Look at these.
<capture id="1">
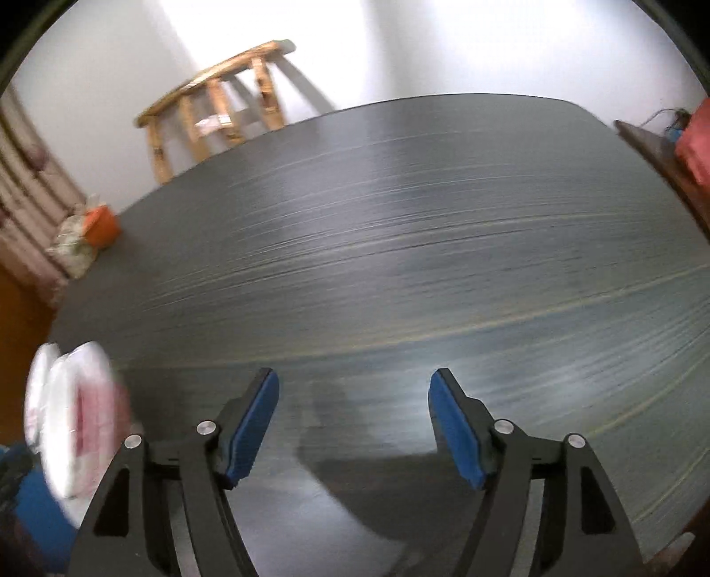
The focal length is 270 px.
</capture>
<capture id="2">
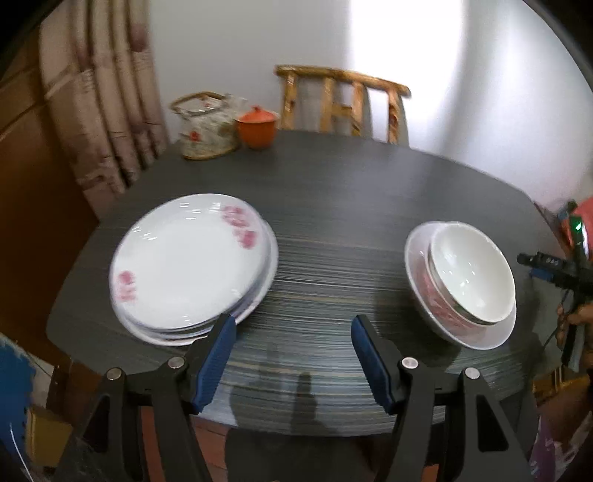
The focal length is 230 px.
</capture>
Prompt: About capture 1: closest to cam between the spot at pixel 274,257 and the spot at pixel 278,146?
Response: the spot at pixel 274,257

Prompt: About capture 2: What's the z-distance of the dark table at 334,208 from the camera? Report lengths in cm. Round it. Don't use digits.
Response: thirty-three centimetres

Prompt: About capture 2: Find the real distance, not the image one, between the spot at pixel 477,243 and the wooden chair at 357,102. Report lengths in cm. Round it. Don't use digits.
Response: fifty-nine centimetres

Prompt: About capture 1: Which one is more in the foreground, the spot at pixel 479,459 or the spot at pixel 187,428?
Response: the spot at pixel 479,459

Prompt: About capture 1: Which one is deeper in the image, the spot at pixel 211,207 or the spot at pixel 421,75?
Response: the spot at pixel 421,75

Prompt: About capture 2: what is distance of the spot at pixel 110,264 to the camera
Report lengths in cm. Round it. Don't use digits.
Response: twenty-four centimetres

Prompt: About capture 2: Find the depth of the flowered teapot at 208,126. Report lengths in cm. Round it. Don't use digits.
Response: thirty-eight centimetres

